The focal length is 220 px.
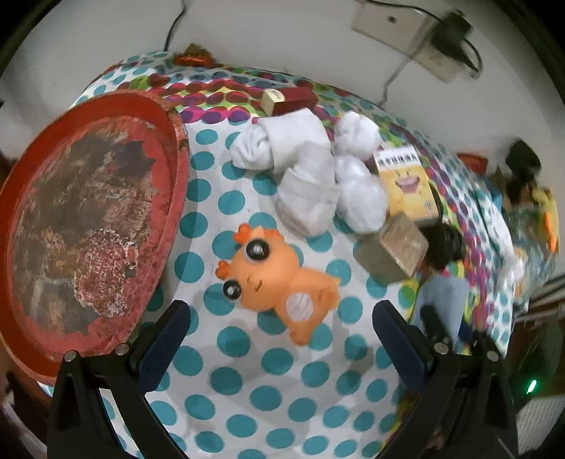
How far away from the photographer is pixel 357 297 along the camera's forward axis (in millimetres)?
182

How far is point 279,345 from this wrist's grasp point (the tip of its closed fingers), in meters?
0.054

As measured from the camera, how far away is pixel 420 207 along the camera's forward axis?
0.178 m

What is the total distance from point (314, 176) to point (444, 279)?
164mm

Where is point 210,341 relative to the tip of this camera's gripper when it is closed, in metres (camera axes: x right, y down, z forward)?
(-0.053, 0.043, 0.016)

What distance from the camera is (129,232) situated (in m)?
0.158

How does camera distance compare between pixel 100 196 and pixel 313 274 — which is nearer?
pixel 313 274

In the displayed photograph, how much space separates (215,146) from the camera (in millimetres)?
205

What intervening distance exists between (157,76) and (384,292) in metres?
0.412

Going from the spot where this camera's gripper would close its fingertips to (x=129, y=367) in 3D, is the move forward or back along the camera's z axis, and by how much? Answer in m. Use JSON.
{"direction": "back", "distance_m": 0.074}

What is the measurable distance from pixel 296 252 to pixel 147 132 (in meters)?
0.217

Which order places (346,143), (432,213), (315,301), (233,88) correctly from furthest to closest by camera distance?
(233,88)
(346,143)
(432,213)
(315,301)

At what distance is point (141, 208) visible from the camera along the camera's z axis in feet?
0.549

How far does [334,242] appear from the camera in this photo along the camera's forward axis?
7.68 inches

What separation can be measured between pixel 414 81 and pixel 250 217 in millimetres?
334

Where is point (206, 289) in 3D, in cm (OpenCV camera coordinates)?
(-5.8, 3.9, 16.0)

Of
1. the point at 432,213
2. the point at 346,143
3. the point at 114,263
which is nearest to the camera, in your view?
the point at 114,263

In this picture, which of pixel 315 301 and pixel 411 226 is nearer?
pixel 315 301

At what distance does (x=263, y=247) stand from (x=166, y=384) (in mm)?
136

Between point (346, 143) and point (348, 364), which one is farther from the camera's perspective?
point (346, 143)

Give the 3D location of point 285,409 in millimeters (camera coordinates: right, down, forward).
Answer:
(3, 137, 137)

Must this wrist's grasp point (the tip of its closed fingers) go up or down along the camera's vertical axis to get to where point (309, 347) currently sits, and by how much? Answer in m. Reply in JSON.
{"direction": "down", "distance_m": 0.052}

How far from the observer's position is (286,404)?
139mm

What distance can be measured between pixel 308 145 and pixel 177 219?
10.9cm

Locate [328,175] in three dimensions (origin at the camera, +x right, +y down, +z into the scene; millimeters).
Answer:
(36, -49, 159)

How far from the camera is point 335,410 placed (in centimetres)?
14.3

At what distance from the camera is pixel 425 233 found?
0.700 feet
